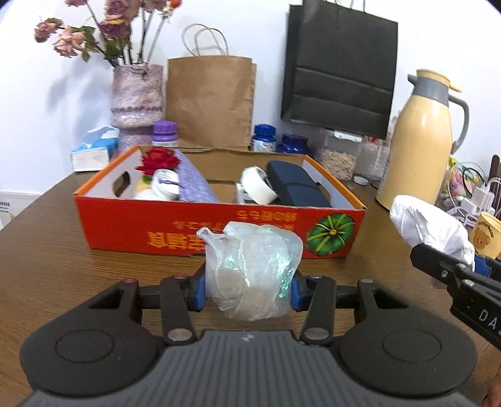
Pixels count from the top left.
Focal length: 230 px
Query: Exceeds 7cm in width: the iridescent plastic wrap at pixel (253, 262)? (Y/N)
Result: N
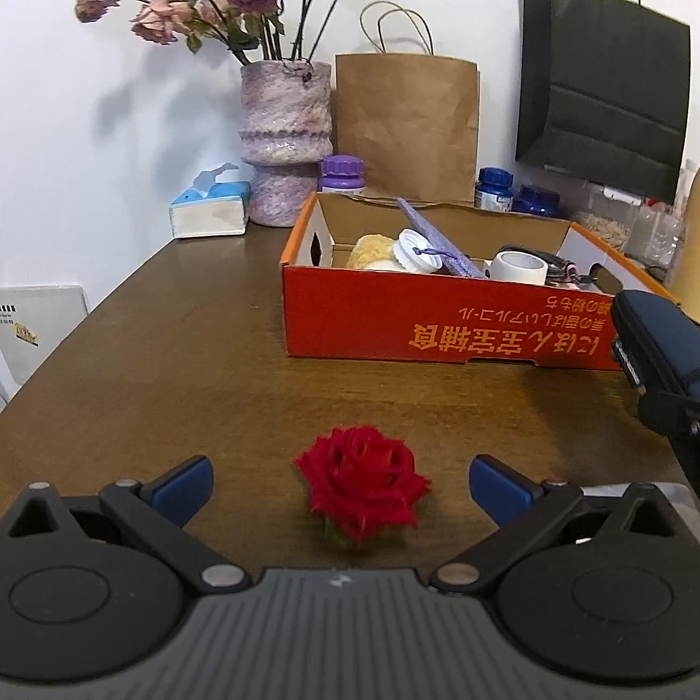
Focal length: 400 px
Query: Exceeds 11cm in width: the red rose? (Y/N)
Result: N
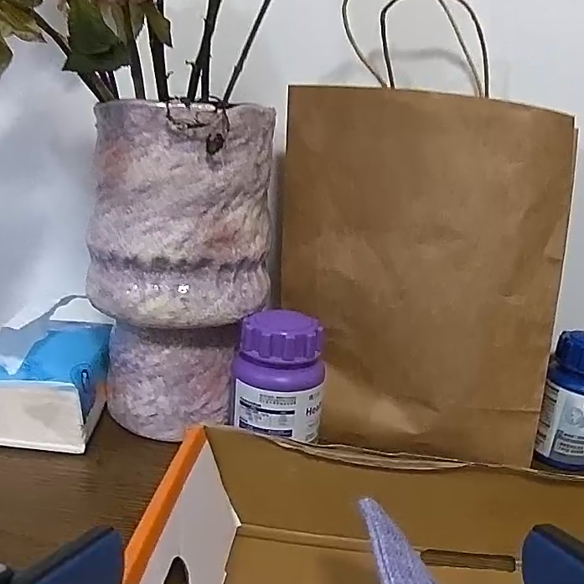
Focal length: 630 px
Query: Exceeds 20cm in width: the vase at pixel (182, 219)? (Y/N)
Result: N
